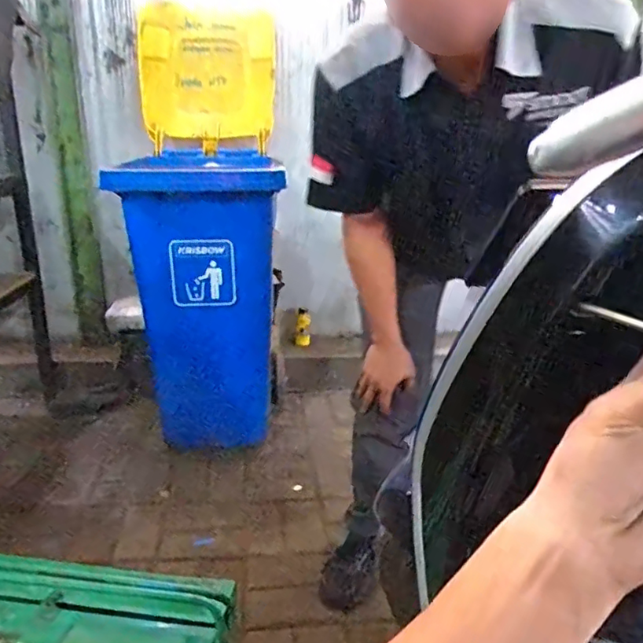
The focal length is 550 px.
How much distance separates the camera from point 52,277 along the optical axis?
2151mm

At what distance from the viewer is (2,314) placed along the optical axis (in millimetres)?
2006

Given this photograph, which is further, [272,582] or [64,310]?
[64,310]

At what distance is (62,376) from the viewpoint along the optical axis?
214.1 centimetres

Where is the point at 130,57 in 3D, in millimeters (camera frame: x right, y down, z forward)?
(-673, -924, 1952)

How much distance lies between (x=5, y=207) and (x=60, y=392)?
2.459 ft

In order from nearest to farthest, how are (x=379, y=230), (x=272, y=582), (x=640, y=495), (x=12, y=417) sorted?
(x=640, y=495)
(x=379, y=230)
(x=272, y=582)
(x=12, y=417)

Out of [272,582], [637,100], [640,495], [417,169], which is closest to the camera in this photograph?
[637,100]

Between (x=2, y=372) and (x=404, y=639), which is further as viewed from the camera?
(x=2, y=372)

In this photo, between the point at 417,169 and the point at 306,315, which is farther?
the point at 306,315

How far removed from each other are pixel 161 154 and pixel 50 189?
47.8 centimetres

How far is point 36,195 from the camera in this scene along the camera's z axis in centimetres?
188.6

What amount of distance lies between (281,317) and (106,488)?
0.983 meters

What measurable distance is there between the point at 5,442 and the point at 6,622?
1.435 m

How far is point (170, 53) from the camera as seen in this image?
186.5 cm

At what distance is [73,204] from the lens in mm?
2060

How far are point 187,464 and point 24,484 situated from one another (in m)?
0.568

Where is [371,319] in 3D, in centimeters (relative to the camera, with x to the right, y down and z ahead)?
(10.0, -0.3, 110.6)

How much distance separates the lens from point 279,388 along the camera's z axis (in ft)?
6.508

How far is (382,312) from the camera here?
1.094 metres

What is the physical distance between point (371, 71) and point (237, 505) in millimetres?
1190

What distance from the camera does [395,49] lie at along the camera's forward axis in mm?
746

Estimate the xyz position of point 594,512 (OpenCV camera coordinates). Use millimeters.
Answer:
(119, 83, 237)
